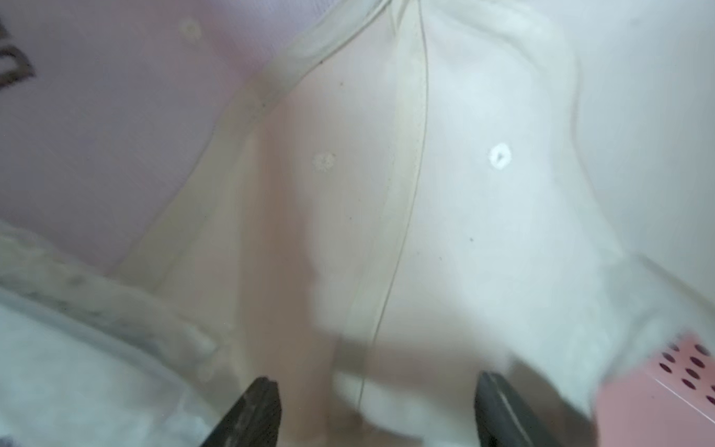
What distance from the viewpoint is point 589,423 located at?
0.12 metres

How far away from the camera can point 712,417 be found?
9.83 inches

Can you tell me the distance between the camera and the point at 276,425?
10.7 cm

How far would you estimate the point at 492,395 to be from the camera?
0.323 ft

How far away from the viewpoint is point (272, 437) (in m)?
0.10

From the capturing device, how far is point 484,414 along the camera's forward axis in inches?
3.91

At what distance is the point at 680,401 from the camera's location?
0.868ft

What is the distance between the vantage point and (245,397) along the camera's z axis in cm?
8.9
